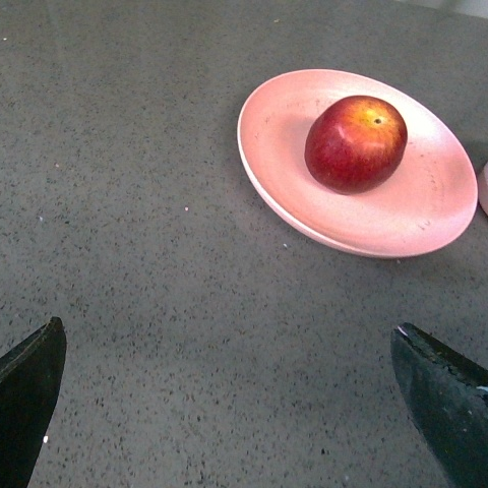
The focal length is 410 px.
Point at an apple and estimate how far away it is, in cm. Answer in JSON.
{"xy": [356, 141], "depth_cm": 31.4}
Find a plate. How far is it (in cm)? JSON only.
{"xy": [422, 208], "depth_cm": 36.7}
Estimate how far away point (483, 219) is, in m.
0.37
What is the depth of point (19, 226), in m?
0.31
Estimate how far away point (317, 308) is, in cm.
30.3
